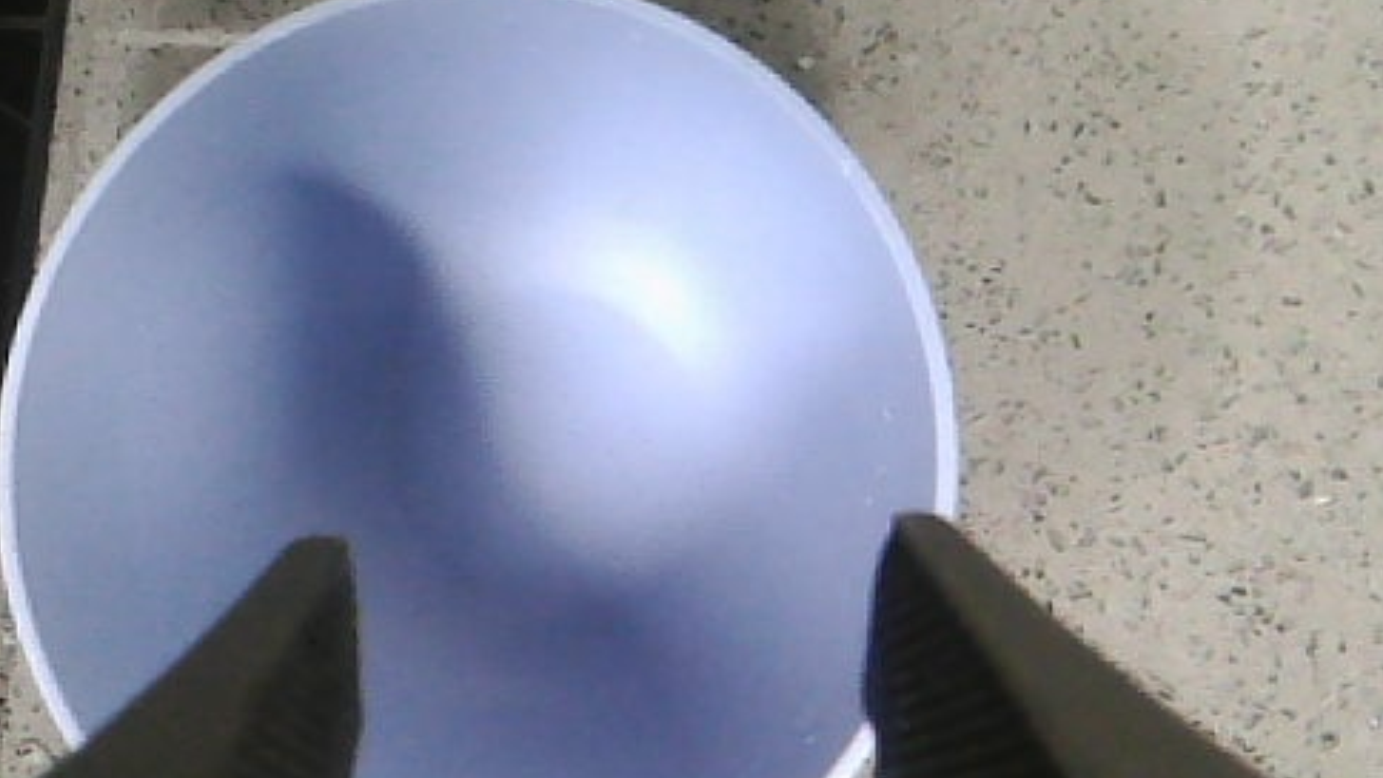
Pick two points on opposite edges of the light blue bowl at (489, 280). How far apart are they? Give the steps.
Real span: about 14.7 cm
Edge pixels: (114, 156), (860, 765)
Span in the image = sqrt((860 - 114)^2 + (765 - 156)^2) = 963 px
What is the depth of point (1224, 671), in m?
0.26
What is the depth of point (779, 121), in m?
0.22
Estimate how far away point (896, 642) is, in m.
0.11
